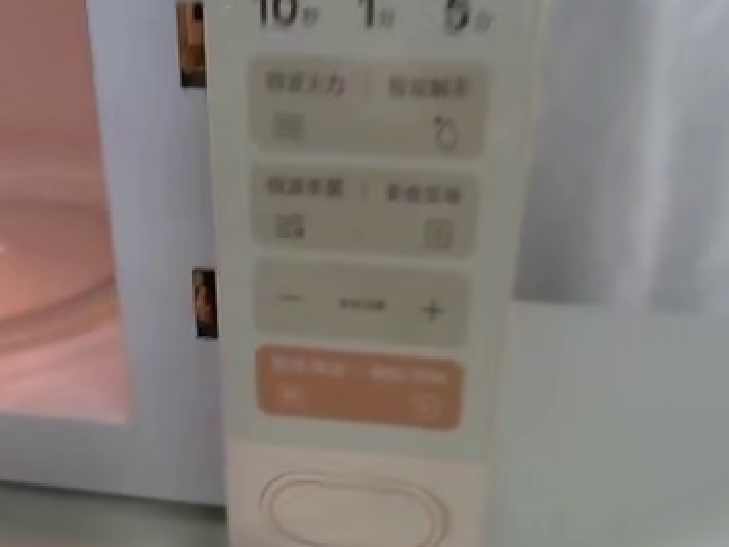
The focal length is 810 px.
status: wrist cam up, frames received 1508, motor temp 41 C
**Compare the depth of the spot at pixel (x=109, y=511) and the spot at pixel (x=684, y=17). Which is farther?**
the spot at pixel (x=684, y=17)

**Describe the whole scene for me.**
A white microwave stands with its door open, showing a lit pinkish interior on the left. Its control panel fills the middle, with blurry Chinese labels, grey-beige keys, an orange key and an oval button at the bottom. To the right are a plain pale surface and a greyish-white backdrop.

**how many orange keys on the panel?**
Just one

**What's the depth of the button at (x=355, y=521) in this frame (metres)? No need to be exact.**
0.25 metres

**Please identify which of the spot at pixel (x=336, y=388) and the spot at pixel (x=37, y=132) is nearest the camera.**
the spot at pixel (x=336, y=388)

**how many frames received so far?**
1508 frames

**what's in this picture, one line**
A blurry close-up of a white microwave's control panel, with the lit cavity visible to its left.

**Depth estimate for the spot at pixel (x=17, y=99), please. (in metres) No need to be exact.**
0.52 metres

